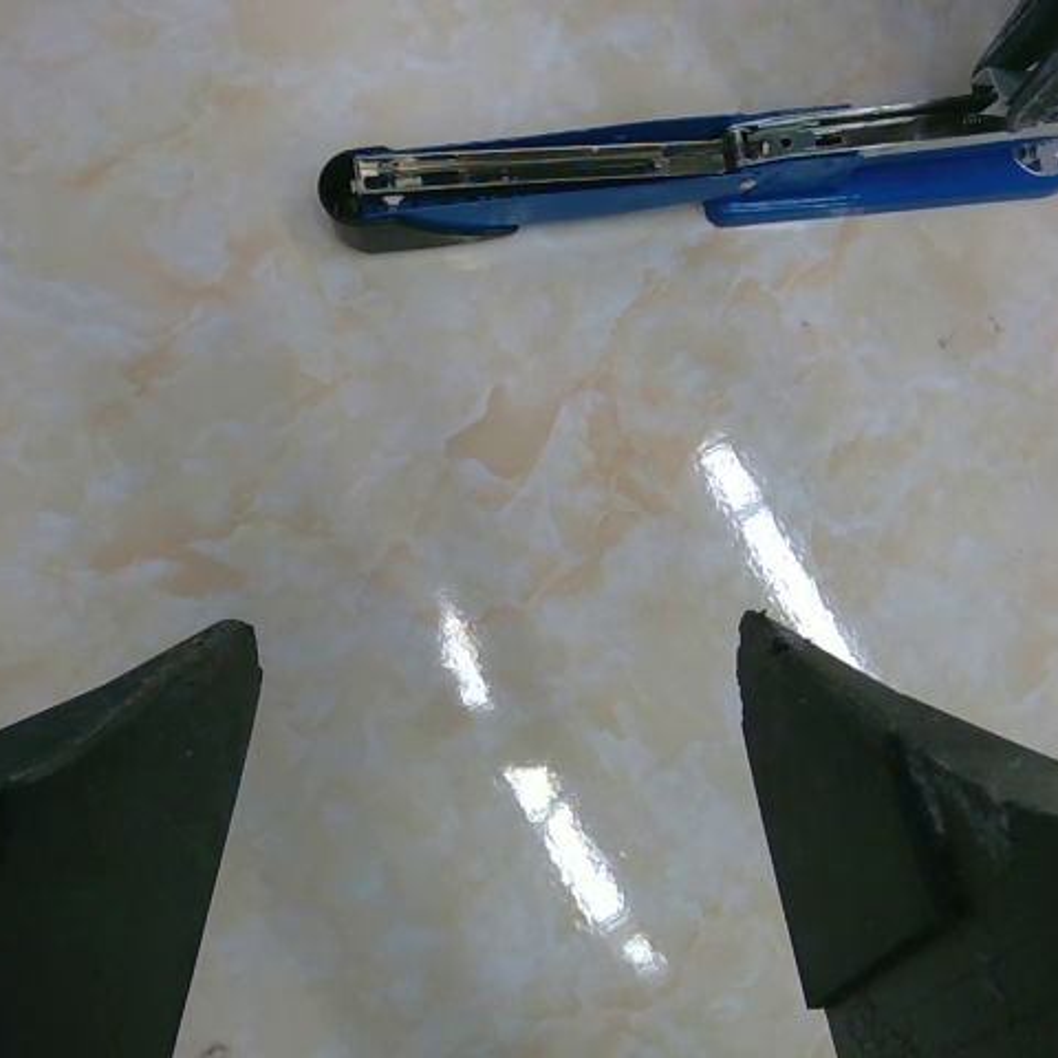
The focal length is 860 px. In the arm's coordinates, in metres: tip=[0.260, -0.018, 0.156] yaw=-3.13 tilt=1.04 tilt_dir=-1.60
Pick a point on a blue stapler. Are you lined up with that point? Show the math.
Blue stapler: pixel (1001, 142)
Spot straight below the gripper: (465, 657)
Offset right in the image ~ 0.193 m
Offset up in the image ~ 0.186 m
Image right, in the arm's axes = (cos(yaw), sin(yaw)) = (cos(-3.13), sin(-3.13)) = (-1.000, -0.012)
Image up, in the arm's axes = (-sin(yaw), cos(yaw)) = (0.012, -1.000)
Move = offset right * image right + offset up * image up = 0.193 * (-1.000, -0.012) + 0.186 * (0.012, -1.000) = (-0.191, -0.188) m
Goal = tip + move = (0.260, -0.018) + (-0.191, -0.188) = (0.069, -0.206) m
Length of the move = sqrt((-0.191)**2 + (-0.188)**2) = 0.268 m
Lined up (within 0.02 m)? 0.268 >= 0.02, so no
